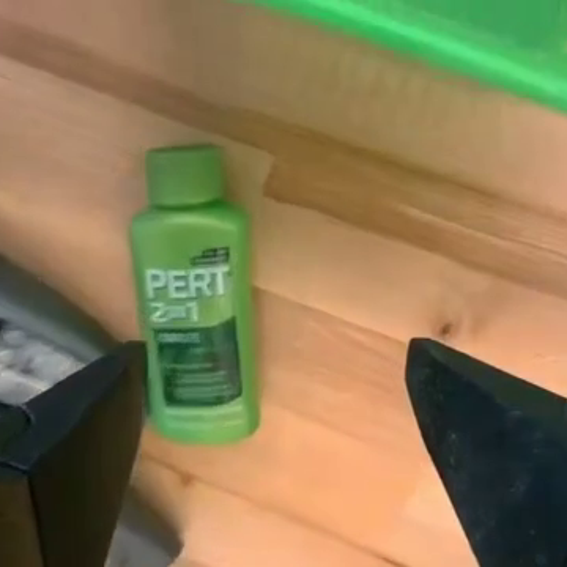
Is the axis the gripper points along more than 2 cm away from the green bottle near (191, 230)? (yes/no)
Yes.
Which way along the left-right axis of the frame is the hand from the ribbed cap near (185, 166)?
Right.
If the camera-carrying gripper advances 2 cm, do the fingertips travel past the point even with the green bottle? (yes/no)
No.
